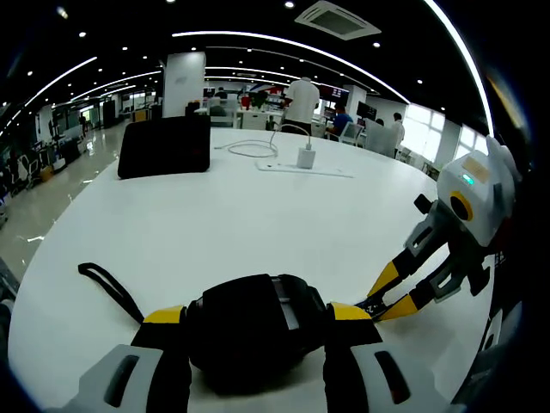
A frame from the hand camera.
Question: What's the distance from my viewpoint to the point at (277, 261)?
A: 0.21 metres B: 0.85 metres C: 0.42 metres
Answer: A

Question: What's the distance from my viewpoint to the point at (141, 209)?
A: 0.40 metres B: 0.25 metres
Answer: B

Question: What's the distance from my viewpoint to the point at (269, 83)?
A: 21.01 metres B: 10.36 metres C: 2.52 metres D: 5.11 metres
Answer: D

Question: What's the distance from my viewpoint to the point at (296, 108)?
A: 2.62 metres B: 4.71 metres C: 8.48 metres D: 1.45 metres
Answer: A

